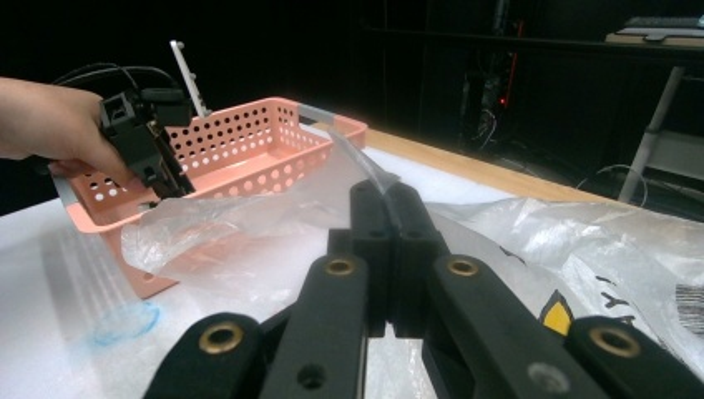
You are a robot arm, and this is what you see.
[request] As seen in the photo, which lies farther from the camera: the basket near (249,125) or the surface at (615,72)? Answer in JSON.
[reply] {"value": "surface at (615,72)"}
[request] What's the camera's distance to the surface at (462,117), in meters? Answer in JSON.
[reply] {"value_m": 1.78}
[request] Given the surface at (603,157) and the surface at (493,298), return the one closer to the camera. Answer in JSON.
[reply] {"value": "surface at (493,298)"}
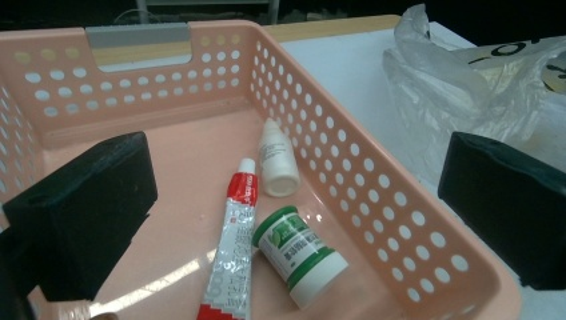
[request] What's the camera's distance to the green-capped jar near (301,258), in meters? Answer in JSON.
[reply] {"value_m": 0.17}
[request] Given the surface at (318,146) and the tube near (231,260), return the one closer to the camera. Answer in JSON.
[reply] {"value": "tube near (231,260)"}
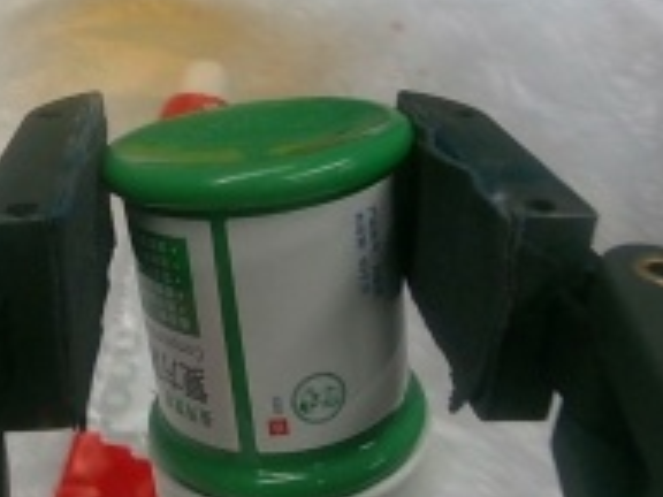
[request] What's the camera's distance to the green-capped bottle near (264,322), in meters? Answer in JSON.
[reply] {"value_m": 0.08}
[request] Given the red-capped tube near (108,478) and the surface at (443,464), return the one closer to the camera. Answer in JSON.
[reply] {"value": "red-capped tube near (108,478)"}
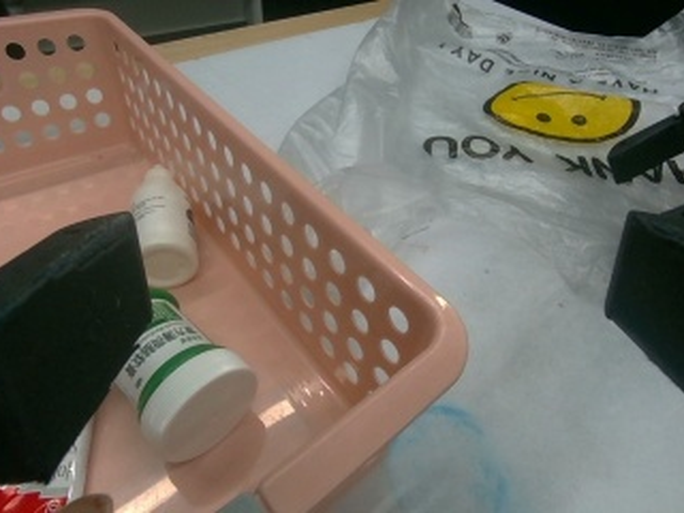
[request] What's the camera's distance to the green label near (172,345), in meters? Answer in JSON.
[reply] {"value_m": 0.16}
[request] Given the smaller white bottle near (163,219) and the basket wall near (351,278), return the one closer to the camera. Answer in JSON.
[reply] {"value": "basket wall"}
